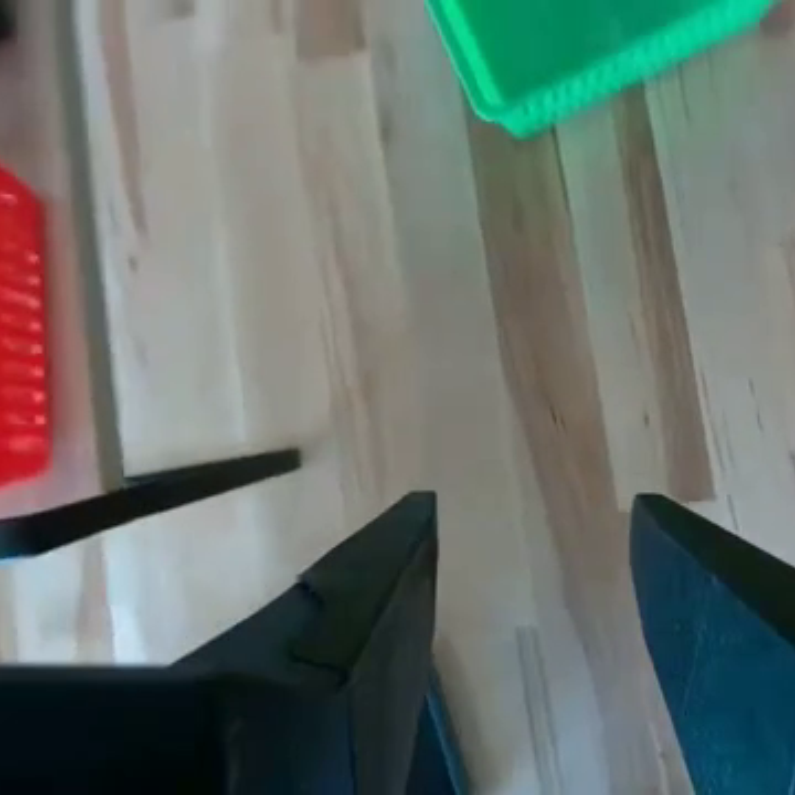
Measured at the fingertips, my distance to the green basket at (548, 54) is 0.309 meters.
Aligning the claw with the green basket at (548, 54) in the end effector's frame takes 0.022 meters right and 0.098 meters up.
